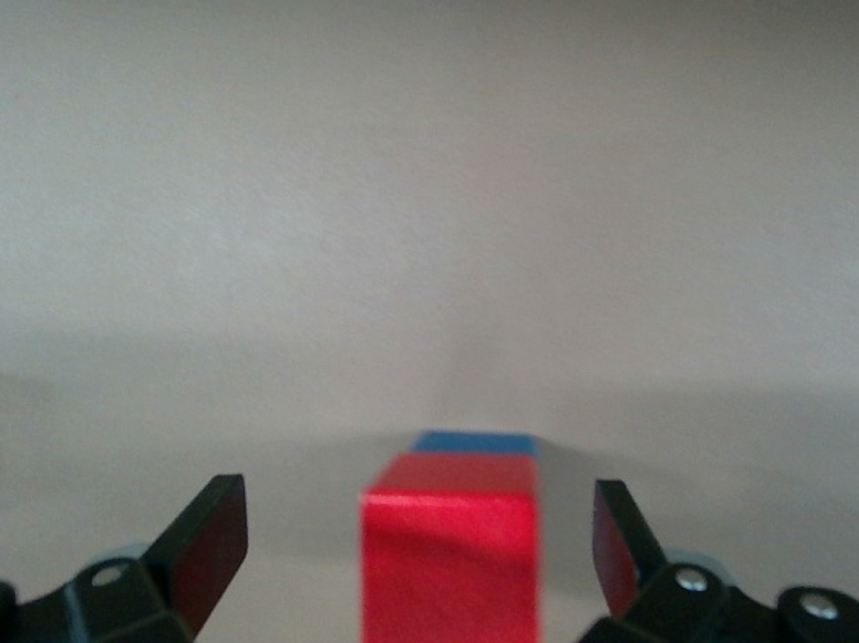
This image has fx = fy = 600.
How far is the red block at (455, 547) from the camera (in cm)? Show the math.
Actual size: about 5.0 cm
Opposite edges: (362, 547), (538, 547)
Apparent size = 538 - 362 = 176 px
Distance from the camera = focal length * actual size / apparent size = 600 * 5.0 / 176 = 17.0 cm
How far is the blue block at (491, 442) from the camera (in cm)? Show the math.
Actual size: about 4.9 cm
Opposite edges: (417, 440), (535, 444)
Apparent size = sqrt((535 - 417)^2 + (444 - 440)^2) = 118 px
Distance from the camera = focal length * actual size / apparent size = 600 * 4.9 / 118 = 24.9 cm
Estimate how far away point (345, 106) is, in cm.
27.5
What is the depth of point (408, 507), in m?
0.168
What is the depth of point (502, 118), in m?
0.266
